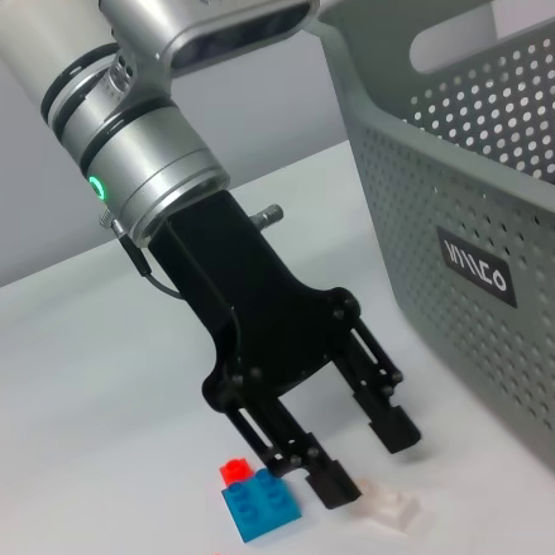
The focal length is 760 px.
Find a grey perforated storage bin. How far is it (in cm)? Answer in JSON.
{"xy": [502, 326], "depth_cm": 33.3}
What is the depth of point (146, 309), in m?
0.646
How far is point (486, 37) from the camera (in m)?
0.843
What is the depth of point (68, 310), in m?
0.695
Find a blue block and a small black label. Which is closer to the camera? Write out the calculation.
Blue block: pixel (261, 503), depth ≈ 39.2 cm
Small black label: pixel (474, 263), depth ≈ 33.4 cm
Depths: 33.4 < 39.2
Closer: small black label
